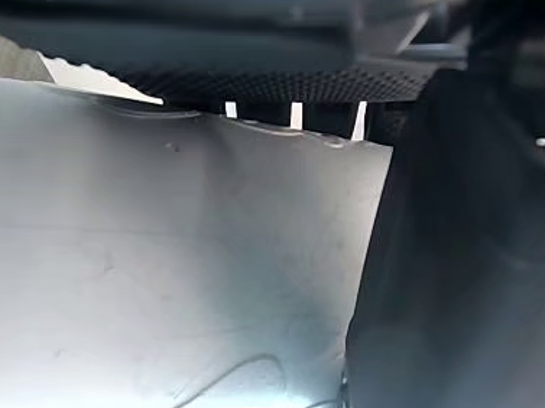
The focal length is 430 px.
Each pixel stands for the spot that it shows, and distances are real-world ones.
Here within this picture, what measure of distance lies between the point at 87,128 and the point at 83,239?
20mm

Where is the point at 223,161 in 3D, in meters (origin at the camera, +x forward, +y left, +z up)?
(0.082, 0.009, 0.008)

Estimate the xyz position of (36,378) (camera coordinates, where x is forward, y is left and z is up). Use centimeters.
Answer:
(6.9, 3.7, -2.8)

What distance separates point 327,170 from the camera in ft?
0.282

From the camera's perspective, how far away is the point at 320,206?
8.3 centimetres

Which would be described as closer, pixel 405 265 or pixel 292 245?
pixel 405 265

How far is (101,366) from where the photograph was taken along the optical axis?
7.2 centimetres

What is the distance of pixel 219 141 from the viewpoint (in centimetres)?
8.4

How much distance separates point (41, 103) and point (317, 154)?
0.051 metres

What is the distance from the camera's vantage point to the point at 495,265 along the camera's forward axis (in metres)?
0.045

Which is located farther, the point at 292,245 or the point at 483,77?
the point at 292,245

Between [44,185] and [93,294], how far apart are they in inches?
0.77

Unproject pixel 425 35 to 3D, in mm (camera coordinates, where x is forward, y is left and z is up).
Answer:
(53, -19, 21)

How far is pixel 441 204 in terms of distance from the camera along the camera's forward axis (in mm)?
51

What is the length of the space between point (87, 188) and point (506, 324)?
6.6 centimetres

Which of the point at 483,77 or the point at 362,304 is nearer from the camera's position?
the point at 483,77

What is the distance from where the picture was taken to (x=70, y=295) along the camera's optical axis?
0.071m

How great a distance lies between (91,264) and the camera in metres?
0.073

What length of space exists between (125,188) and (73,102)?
20 millimetres

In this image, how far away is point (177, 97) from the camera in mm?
89
